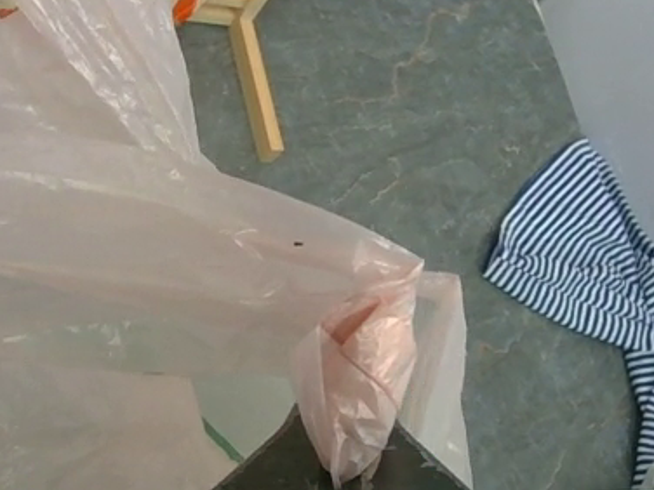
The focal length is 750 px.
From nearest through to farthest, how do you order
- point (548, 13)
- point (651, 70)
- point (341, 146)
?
point (341, 146)
point (651, 70)
point (548, 13)

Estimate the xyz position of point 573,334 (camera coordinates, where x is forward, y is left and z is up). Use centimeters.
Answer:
(76.8, -25.6, -9.3)

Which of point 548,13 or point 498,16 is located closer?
point 498,16

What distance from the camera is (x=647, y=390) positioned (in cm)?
77.0

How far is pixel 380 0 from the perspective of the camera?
0.80 metres

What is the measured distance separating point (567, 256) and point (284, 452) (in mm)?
742

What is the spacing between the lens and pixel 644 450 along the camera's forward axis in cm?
74.1

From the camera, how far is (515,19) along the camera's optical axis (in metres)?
0.91

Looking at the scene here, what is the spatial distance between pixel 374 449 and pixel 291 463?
1.2cm

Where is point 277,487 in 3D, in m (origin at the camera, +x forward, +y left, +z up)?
(0.086, 0.006, -0.028)

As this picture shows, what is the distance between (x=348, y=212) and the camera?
67.5 centimetres

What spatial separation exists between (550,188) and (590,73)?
0.20 m

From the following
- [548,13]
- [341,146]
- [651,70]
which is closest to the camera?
[341,146]

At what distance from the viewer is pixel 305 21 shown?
733 millimetres

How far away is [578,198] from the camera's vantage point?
0.84 metres

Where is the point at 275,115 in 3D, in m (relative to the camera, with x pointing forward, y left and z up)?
(0.673, 0.045, 0.113)

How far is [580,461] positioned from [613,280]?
208 mm

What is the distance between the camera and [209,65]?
0.66m

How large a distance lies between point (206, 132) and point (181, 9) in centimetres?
9.8

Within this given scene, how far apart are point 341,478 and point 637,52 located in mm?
904

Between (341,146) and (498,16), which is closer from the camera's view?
(341,146)

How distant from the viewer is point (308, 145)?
680mm
